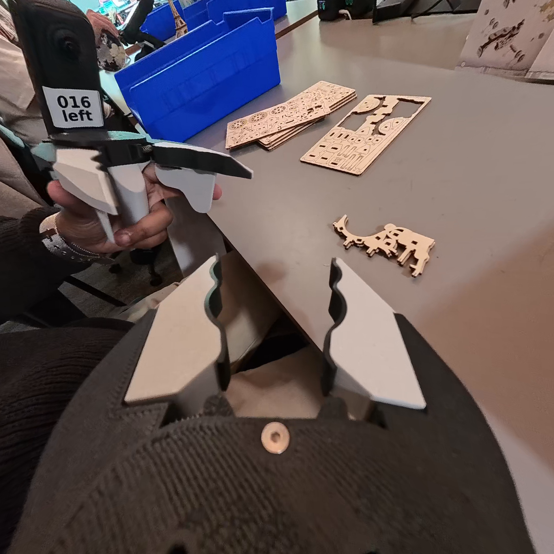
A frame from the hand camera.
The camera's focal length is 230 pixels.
### Please compare the surface at (x=82, y=241) and the surface at (x=49, y=359) and say which is nearer to the camera. Answer in JSON.
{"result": "surface at (x=49, y=359)"}

### Please compare the surface at (x=495, y=229) and the surface at (x=300, y=197) and say which is nearer to the camera. Answer in JSON.
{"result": "surface at (x=495, y=229)"}

### Please compare the surface at (x=28, y=217) and the surface at (x=389, y=76) and say which is nearer to the camera. Answer in JSON.
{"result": "surface at (x=28, y=217)"}

### Estimate depth: the surface at (x=432, y=71). In inches, please. Answer in JSON.
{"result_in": 13.4}

